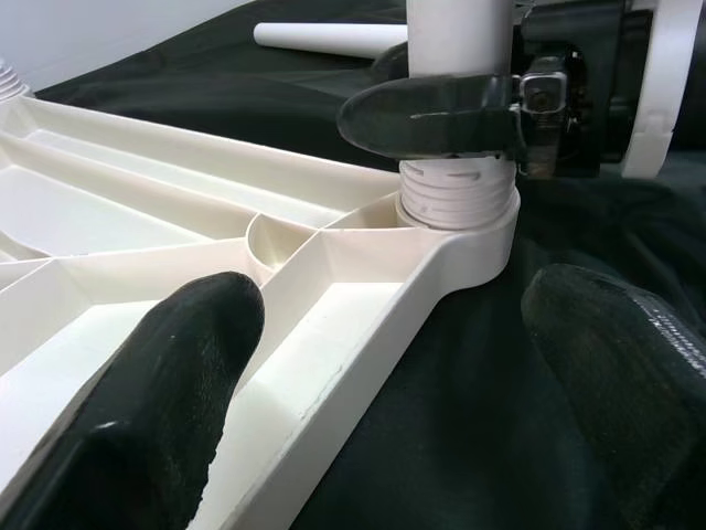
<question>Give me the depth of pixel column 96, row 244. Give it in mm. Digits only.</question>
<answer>232</answer>
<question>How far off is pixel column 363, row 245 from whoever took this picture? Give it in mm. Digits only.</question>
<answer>179</answer>
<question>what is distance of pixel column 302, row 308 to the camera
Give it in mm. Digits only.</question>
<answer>177</answer>
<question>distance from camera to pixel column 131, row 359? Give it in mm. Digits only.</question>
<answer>65</answer>
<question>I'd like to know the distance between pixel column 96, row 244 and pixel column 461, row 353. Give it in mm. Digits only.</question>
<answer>190</answer>
